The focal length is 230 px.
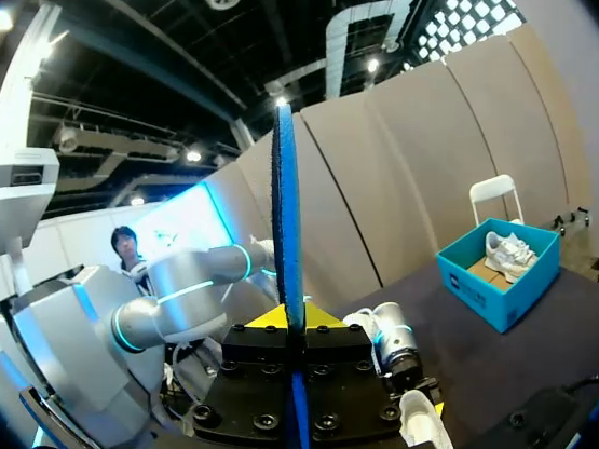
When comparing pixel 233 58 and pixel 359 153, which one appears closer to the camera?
pixel 359 153

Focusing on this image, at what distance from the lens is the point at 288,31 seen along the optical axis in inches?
133.03

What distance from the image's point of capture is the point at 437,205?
1721 millimetres

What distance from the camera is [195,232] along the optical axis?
196.7 cm

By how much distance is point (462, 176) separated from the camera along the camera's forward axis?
155.3 cm

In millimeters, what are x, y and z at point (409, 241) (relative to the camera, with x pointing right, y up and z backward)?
(939, -146, -1779)

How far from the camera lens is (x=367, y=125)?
1676 mm

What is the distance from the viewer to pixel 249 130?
5246 millimetres

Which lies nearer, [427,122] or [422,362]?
[422,362]

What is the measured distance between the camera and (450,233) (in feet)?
5.687

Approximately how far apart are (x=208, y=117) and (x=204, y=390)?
5433 millimetres

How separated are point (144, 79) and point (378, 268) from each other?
482.9 centimetres

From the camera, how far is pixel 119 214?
2705 mm

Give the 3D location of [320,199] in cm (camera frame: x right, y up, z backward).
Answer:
(15.8, 19.5, -174.0)

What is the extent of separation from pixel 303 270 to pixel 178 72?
13.853ft

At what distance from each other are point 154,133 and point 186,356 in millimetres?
4888

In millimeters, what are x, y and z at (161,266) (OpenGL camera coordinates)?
(-253, -77, -357)

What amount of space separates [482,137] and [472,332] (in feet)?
5.831

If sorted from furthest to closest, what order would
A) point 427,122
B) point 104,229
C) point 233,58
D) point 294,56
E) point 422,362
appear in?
point 294,56, point 233,58, point 104,229, point 427,122, point 422,362

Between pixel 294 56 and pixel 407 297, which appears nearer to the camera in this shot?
pixel 407 297

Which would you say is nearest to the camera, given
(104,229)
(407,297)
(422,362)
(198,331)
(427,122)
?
(198,331)

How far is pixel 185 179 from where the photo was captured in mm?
5267

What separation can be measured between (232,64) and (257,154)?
11.373 feet
